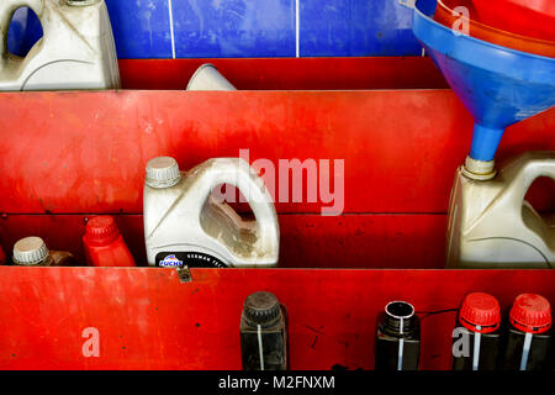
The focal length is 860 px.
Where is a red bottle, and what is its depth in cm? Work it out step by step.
Pixel: (105, 243)
Edge pixels: (90, 219), (120, 266)
Span in pixels = √((120 − 90)² + (266 − 219)²) = 56 px
Physical span ≈ 8.0 cm
Depth = focal length × physical span / span in pixels = 860 × 8.0 / 56 = 122.9 cm
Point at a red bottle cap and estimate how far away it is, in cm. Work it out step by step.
Pixel: (480, 312)
Edge pixels: (463, 304), (500, 324)
Span in pixels = √((500 − 463)² + (324 − 304)²) = 42 px
Physical span ≈ 5.1 cm
Depth = focal length × physical span / span in pixels = 860 × 5.1 / 42 = 104.4 cm
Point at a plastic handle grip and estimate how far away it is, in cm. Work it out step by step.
Pixel: (246, 187)
Edge pixels: (209, 159), (279, 236)
Span in pixels = √((279 − 209)² + (236 − 159)²) = 104 px
Physical span ≈ 14.7 cm
Depth = focal length × physical span / span in pixels = 860 × 14.7 / 104 = 121.6 cm
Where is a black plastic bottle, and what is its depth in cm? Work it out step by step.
Pixel: (264, 333)
Edge pixels: (262, 293), (265, 369)
Span in pixels = √((265 − 262)² + (369 − 293)²) = 76 px
Physical span ≈ 9.2 cm
Depth = focal length × physical span / span in pixels = 860 × 9.2 / 76 = 104.1 cm
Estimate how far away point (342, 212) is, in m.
1.389
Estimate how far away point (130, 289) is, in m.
1.179
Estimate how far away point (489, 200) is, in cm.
121.6
